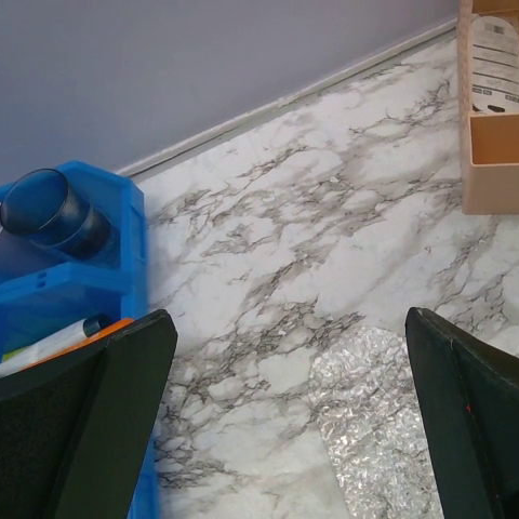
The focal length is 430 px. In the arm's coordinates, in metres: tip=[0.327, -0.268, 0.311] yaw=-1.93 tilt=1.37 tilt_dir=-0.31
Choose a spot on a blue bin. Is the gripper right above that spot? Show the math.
Blue bin: at (7, 314)
Where the gripper would land: (367, 427)
Gap right in the picture ≈ -0.369 m
Gap up in the picture ≈ 0.116 m
Picture right, in the arm's axes = (cos(yaw), sin(yaw)) = (cos(-1.93), sin(-1.93)) = (-0.352, -0.936)
Picture up, in the arm's axes = (-sin(yaw), cos(yaw)) = (0.936, -0.352)
Move = gap right * picture right + gap up * picture up = -0.369 * (-0.352, -0.936) + 0.116 * (0.936, -0.352) = (0.238, 0.305) m
Target = tip + move = (0.327, -0.268) + (0.238, 0.305) = (0.565, 0.037) m
Length of the move = sqrt(0.238^2 + 0.305^2) = 0.387 m
Lined up (within 0.02 m)? 0.387 >= 0.02, so no
